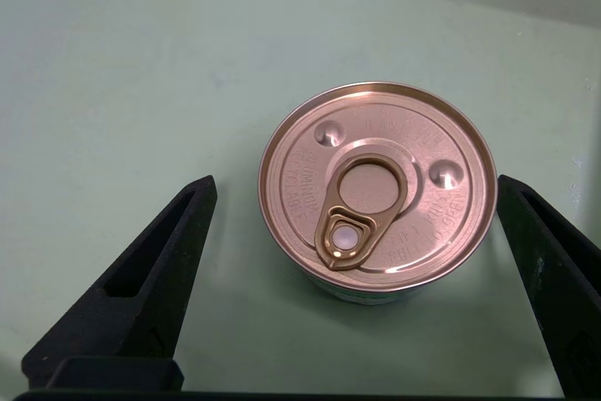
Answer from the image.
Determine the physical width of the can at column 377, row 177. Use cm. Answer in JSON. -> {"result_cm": 6.5}
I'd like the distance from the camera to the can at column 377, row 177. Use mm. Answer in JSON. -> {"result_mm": 104}
